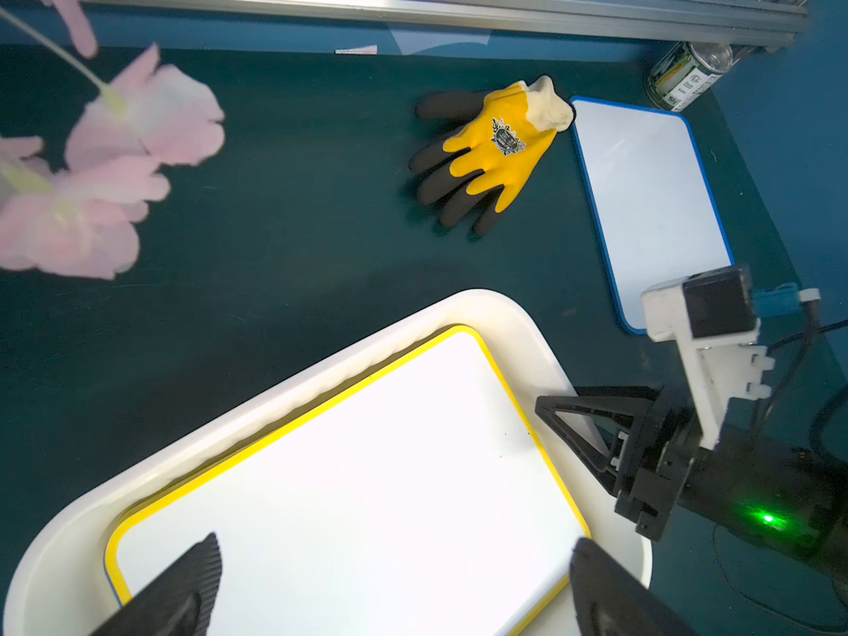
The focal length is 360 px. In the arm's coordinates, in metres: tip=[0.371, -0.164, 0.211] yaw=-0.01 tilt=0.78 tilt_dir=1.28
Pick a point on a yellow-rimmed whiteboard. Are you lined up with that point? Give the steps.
Yellow-rimmed whiteboard: pixel (393, 518)
Spot straight below the gripper: (328, 473)
Gap right in the image ~ 0.051 m
Gap up in the image ~ -0.032 m
Image right, in the arm's axes = (cos(yaw), sin(yaw)) = (cos(-0.01), sin(-0.01)) = (1.000, -0.010)
Image up, in the arm's axes = (-sin(yaw), cos(yaw)) = (0.010, 1.000)
Move = gap right * image right + gap up * image up = 0.051 * (1.000, -0.010) + (-0.032) * (0.010, 1.000) = (0.051, -0.033) m
Target = tip + move = (0.371, -0.164) + (0.051, -0.033) = (0.422, -0.197) m
Length of the move = sqrt(0.051**2 + (-0.033)**2) = 0.061 m
Lined up (within 0.02 m)? 0.061 >= 0.02, so no
